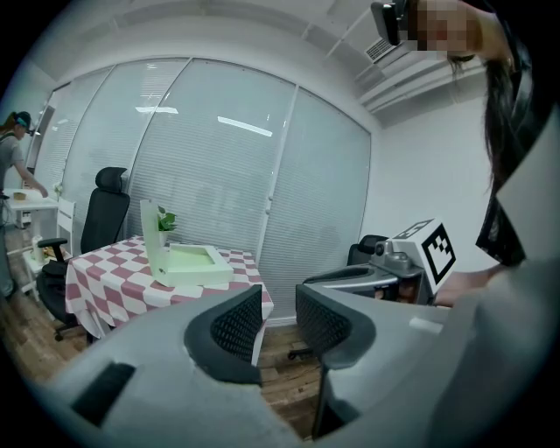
> How much distance lies between the spot at pixel (323, 114) and the spot at pixel (211, 208), point to point? Use centimeters. Leave out the unit.
141.0
> Please tell me the depth of the spot at pixel (351, 206) as seen from the camera. Use centimeters. Leave out the unit.
131.2
> How far away from the viewer does the spot at pixel (185, 191) sit? Use centimeters. Leave out the unit.
79.9
> What depth would a depth sensor at the camera report for the spot at pixel (323, 114)? Use centimeters. Leave out the unit.
111.2
> I'd like to know the distance between the spot at pixel (198, 110) and the spot at pixel (185, 191). Use centimeters. Leave out the unit.
64.9
> Is it the case that the spot at pixel (206, 169) is closer to the camera than the spot at pixel (276, 130)? (yes/no)
Yes.
> In the actual world, the spot at pixel (276, 130) is how far from the spot at pixel (351, 206)? Use centimeters. Leave out the unit.
104.5
